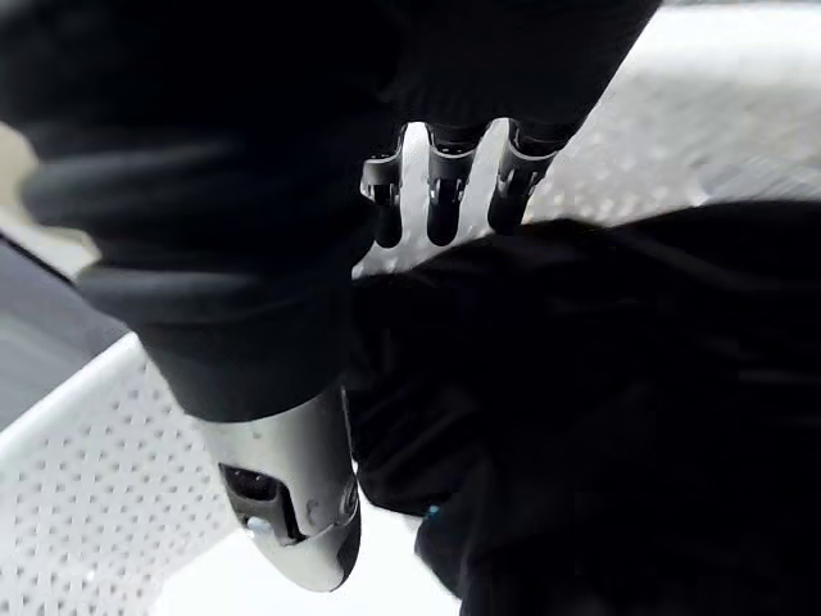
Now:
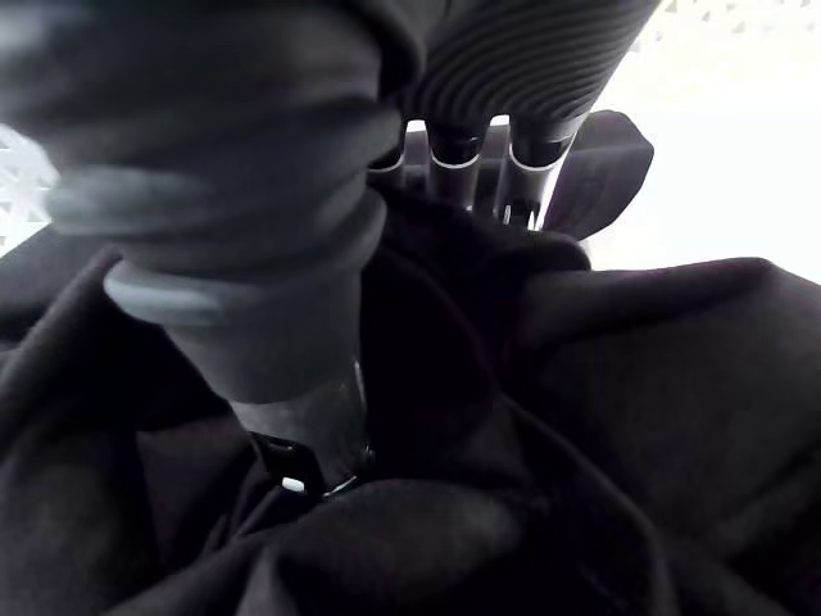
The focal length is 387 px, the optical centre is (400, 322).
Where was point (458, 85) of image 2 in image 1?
on the gripper
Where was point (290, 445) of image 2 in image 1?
on the gripper
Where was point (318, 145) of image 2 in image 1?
on the gripper
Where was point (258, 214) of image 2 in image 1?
on the gripper
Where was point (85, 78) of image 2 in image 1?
on the gripper
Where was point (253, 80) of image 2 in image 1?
on the gripper
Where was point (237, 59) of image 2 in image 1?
on the gripper
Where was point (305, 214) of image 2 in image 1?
on the gripper
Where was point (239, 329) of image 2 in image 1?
on the gripper
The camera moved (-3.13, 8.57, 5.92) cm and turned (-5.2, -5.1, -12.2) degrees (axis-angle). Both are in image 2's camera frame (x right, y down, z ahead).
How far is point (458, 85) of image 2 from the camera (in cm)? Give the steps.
Same point in image 1: it moves with the camera, so can't triangulate
Depth by eye ≈ 7.6 cm
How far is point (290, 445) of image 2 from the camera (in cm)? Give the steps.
Same point in image 1: it moves with the camera, so can't triangulate
Depth by eye ≈ 7.3 cm
